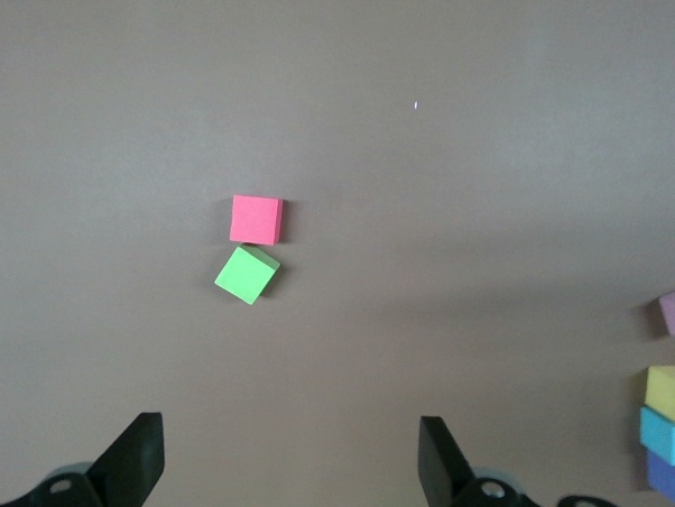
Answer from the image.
The lateral shift required before the jaws line up with the block at (x=244, y=275) is 9.1 centimetres to the left.
In the gripper's forward direction, the gap from the tips to the block at (x=244, y=275) measures 42.3 centimetres.
From the hand camera's perspective, the block at (x=244, y=275) is offset from the gripper centerline by 2.3 centimetres up.
